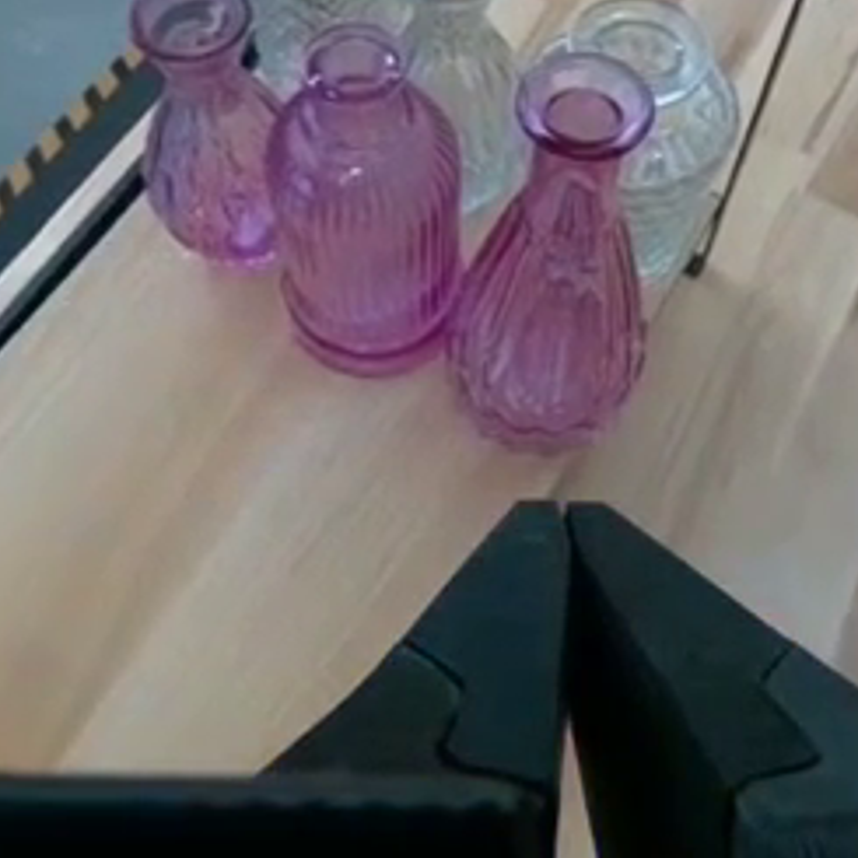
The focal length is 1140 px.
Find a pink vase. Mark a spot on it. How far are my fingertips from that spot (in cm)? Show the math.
Where the fingertips would meet: pixel (574, 556), depth ≈ 11.0 cm
Pink vase: pixel (365, 155), depth ≈ 33.0 cm
Forward = object depth - fingertip depth = 33.0 - 11.0 = 22.0 cm
Right of the fingertips ≈ -4.0 cm
Down from the fingertips ≈ -7.8 cm
Straight-line distance = √(forward² + right² + down²) = √(22.0² + (-4.0)² + (-7.8)²) = 23.7 cm
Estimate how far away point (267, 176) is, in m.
0.351
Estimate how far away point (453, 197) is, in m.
0.355
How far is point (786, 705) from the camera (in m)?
0.066
